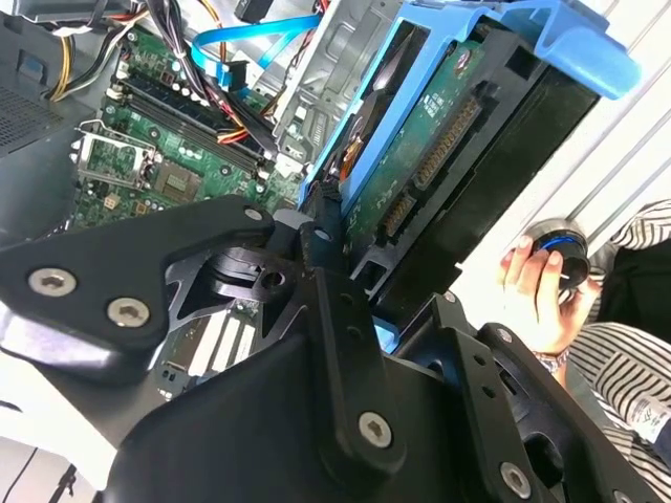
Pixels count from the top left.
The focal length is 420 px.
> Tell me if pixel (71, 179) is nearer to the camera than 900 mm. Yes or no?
Yes.
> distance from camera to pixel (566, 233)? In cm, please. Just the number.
44.4
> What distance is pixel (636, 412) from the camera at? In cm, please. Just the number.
64.6
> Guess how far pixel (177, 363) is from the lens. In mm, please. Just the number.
428
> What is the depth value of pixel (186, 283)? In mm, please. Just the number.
91
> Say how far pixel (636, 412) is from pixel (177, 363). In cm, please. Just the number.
68.8
